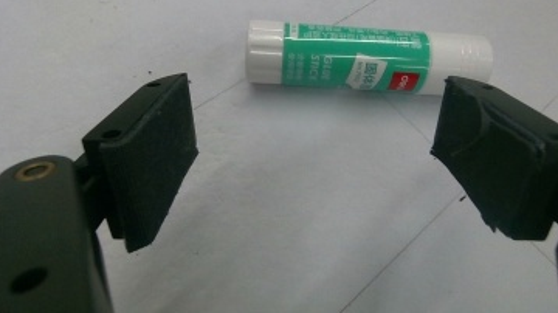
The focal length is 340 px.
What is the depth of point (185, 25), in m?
0.159
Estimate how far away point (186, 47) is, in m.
0.154
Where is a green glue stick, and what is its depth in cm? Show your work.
Pixel: (310, 55)
Edge pixels: (247, 51), (490, 67)
Apparent size = sqrt((490 - 247)^2 + (67 - 51)^2) = 244 px
True size ≈ 9.5 cm
Distance = focal length * true size / apparent size = 340 * 9.5 / 244 = 13.2 cm
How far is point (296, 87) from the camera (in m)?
0.148
